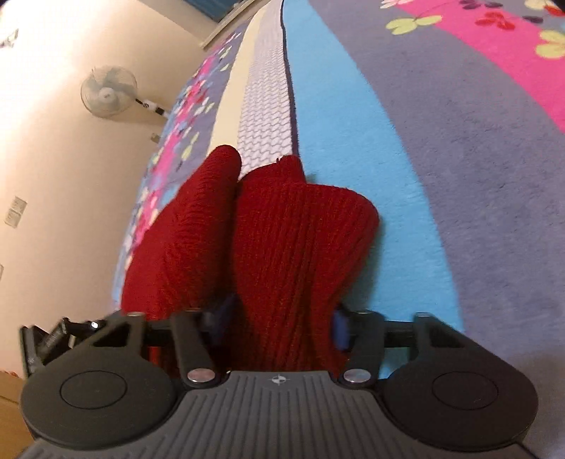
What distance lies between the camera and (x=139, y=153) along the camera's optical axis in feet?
5.778

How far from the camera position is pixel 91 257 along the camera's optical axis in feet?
4.160

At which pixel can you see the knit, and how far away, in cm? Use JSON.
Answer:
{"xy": [300, 240], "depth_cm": 14.4}

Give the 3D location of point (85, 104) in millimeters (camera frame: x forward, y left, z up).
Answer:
(1389, 1444, 981)

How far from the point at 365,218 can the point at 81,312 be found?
155.4 centimetres

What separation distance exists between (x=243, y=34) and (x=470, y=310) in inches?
46.47

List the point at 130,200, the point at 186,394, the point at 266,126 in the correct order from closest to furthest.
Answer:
the point at 186,394
the point at 266,126
the point at 130,200

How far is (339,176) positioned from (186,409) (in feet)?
0.678

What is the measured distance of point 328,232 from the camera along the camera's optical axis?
0.470ft

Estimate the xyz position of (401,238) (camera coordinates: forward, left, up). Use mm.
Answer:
(161, -79, -1)

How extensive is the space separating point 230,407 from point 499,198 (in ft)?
0.567

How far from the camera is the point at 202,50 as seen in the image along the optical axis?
154.8cm

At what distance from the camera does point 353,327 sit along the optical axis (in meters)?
0.086

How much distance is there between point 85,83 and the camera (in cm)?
125.9

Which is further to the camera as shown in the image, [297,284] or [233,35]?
[233,35]

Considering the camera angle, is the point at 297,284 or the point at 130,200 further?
the point at 130,200

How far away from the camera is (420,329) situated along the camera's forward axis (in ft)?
0.251

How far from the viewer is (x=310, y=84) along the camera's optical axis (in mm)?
320
